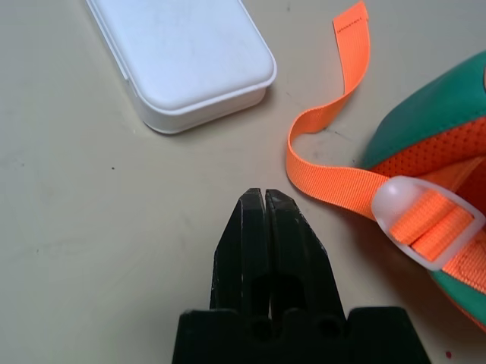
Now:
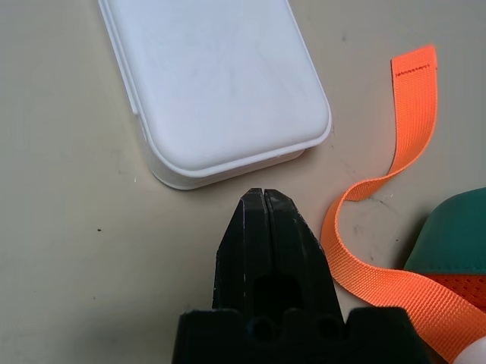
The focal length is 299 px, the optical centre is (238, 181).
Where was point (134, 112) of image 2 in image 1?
[125, 78]
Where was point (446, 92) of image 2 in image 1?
[385, 40]
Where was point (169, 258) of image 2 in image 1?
[166, 183]
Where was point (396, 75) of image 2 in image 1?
[337, 32]
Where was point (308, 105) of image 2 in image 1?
[257, 57]
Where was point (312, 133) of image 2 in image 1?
[263, 78]
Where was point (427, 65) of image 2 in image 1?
[360, 18]
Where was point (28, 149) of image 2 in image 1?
[53, 115]
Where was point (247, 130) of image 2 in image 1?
[210, 80]
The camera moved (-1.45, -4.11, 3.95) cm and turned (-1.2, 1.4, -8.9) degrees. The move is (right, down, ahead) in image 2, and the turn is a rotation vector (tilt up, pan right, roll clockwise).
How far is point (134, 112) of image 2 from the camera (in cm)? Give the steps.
Same point in image 1: (125, 78)
Lens distortion: small
With the camera's turn undone = (125, 78) rotated by (1.2, -1.4, 8.9) degrees = (134, 53)
Shift in y = 53 − 112 = -59 px
Pixels from centre = 53 − 181 = -128 px
Depth = (focal length × move down − pixels from centre × move ahead) / shift = (299 × (-4.11) − (-128) × 3.95) / (-59) = (-1228.89 − (-505.6)) / (-59) = -723.29 / (-59) = 12.3 cm
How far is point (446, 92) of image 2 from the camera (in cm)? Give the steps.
Same point in image 1: (385, 40)
Lens distortion: small
With the camera's turn undone = (385, 40) rotated by (1.2, -1.4, 8.9) degrees = (398, 58)
Shift in x = 398 − 446 = -48 px
Pixels from centre = 398 − 238 = 160 px
Depth = (focal length × move right − pixels from centre × move ahead) / shift = (299 × (-1.45) − 160 × 3.95) / (-48) = (-433.55 − 632) / (-48) = -1065.55 / (-48) = 22.2 cm
